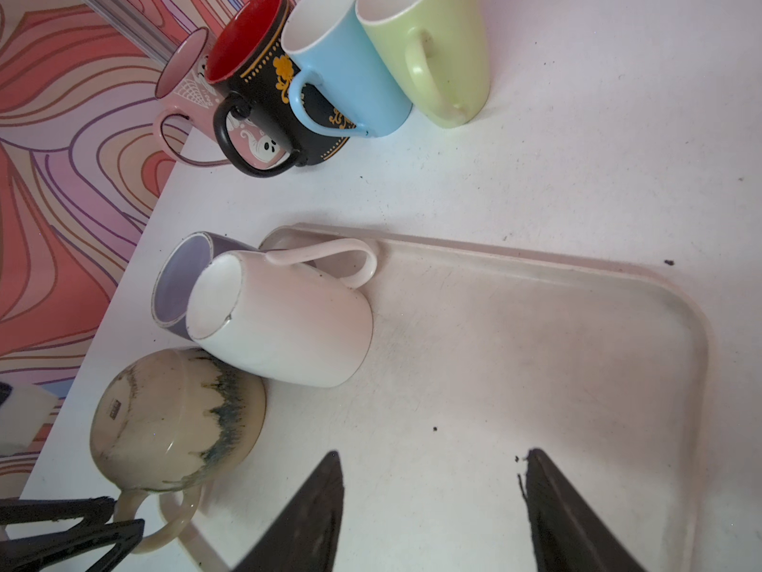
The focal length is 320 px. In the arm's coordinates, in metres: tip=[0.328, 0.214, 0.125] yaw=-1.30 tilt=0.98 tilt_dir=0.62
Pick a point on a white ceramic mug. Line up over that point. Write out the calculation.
White ceramic mug: pixel (290, 322)
Where the gripper would land: (510, 454)
Gap right in the picture: about -0.110 m
Gap up in the picture: about 0.070 m
Picture right, in the arm's axes = (cos(yaw), sin(yaw)) = (cos(-1.30), sin(-1.30)) = (0.267, -0.964)
Picture up, in the arm's axes = (-sin(yaw), cos(yaw)) = (0.964, 0.267)
Move = gap right * picture right + gap up * picture up = -0.110 * (0.267, -0.964) + 0.070 * (0.964, 0.267) = (0.038, 0.125) m
Target = tip + move = (0.328, 0.214) + (0.038, 0.125) = (0.366, 0.339) m
Length of the move = sqrt(0.038^2 + 0.125^2) = 0.131 m
Lined up already (within 0.02 m)? 0.131 >= 0.02, so no
